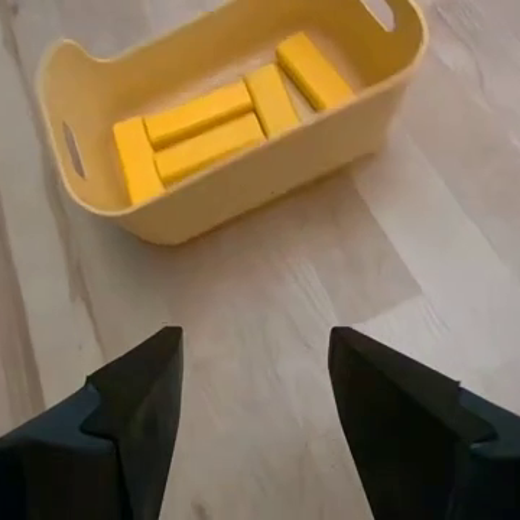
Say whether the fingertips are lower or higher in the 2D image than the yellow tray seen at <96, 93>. The fingertips are lower in the 2D image.
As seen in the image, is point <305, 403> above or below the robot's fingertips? Point <305, 403> appears below the robot's fingertips in the image.
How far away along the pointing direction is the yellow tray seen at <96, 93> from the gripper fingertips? Close to 24.2cm.
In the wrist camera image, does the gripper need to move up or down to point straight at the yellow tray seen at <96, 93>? Up, toward the yellow tray seen at <96, 93>.
